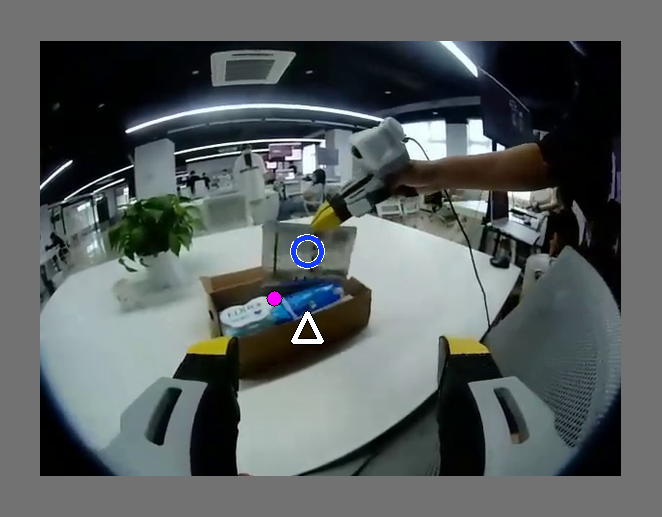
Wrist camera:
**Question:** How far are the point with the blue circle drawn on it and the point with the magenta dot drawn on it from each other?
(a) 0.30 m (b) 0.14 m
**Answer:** b

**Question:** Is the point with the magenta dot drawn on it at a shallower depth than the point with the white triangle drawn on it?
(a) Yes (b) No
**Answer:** b

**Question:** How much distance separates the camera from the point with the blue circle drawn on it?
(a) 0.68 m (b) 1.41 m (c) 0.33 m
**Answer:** c

